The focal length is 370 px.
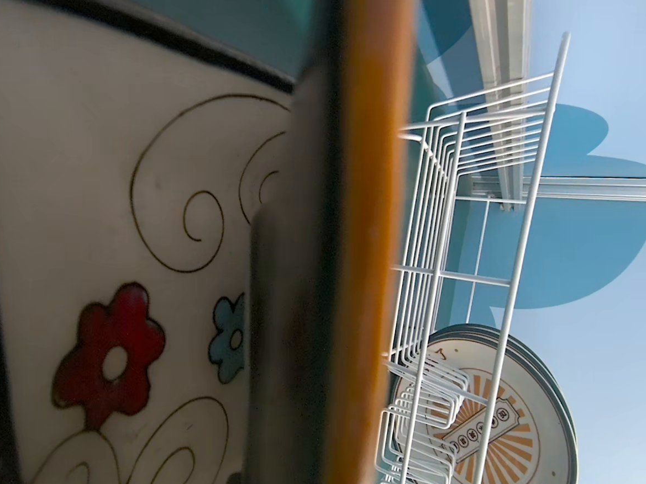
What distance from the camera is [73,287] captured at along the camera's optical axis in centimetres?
8.0

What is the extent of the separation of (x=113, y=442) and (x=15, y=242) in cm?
6.0

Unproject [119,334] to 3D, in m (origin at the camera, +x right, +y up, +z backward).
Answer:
(-0.058, -0.024, -0.095)

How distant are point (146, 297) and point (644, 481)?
106.2 centimetres

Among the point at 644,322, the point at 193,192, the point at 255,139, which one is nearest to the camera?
the point at 193,192

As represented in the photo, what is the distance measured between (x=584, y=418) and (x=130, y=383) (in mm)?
1004

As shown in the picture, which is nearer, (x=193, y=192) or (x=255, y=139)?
(x=193, y=192)

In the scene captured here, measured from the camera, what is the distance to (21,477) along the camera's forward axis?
0.068 m

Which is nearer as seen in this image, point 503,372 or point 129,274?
point 129,274

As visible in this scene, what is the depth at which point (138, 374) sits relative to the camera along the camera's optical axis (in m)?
0.102

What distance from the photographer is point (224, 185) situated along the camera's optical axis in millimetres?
128

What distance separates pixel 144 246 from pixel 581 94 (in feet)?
1.812

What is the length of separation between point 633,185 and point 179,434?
964 mm

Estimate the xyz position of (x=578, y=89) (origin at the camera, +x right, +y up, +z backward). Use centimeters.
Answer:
(28.4, 15.9, -48.9)

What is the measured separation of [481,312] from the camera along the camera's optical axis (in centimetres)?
92.3

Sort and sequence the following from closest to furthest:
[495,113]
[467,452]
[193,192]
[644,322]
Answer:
[193,192]
[495,113]
[467,452]
[644,322]

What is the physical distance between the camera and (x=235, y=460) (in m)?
0.151

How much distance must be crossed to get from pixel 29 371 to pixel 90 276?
0.024 metres

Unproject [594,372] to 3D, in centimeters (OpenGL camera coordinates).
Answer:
(55.3, -25.8, -84.4)

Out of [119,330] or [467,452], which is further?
[467,452]

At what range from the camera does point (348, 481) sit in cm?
5.6

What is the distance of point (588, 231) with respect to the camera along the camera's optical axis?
2.838 feet

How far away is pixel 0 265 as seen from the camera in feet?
0.216
